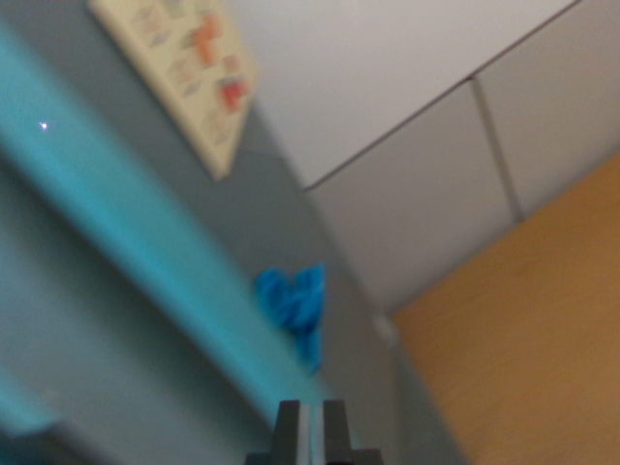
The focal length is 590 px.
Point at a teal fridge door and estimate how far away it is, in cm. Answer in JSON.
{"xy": [145, 241], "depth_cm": 16.2}
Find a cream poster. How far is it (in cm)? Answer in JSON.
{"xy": [189, 68], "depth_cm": 24.0}
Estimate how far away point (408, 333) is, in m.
0.611
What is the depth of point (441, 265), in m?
0.658
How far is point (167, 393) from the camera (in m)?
0.189
